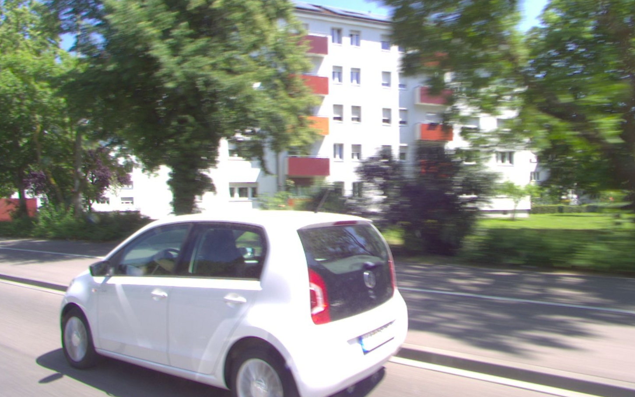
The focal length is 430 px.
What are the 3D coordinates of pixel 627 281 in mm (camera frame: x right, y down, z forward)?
(5204, 1346, 6783)

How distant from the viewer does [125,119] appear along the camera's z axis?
54.6 ft

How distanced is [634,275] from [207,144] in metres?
12.5

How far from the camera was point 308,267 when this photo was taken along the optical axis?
2.83 metres

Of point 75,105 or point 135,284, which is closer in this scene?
point 135,284

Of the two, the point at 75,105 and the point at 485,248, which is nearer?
the point at 485,248

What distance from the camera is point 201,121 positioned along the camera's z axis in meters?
15.3

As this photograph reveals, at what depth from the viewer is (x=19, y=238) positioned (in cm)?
1950

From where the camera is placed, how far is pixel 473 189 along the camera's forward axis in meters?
10.9

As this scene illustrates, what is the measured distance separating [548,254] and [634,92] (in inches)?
125

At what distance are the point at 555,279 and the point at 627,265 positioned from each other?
1321 millimetres

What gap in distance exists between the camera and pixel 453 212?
10.8m

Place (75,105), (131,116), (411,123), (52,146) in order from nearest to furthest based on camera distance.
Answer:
1. (75,105)
2. (131,116)
3. (52,146)
4. (411,123)

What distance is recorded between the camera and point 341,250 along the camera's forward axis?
2.72 m

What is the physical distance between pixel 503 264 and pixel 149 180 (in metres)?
24.2

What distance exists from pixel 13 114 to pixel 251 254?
2047 cm

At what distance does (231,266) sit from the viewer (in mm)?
3182

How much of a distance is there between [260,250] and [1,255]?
13.6 metres

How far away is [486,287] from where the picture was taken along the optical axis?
686cm

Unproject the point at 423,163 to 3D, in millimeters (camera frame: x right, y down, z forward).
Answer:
(2956, -934, 11757)

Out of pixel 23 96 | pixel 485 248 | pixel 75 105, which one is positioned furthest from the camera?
pixel 23 96

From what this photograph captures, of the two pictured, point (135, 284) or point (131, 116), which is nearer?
point (135, 284)

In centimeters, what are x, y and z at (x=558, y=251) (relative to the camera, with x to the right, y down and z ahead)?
(463, 98, 787)
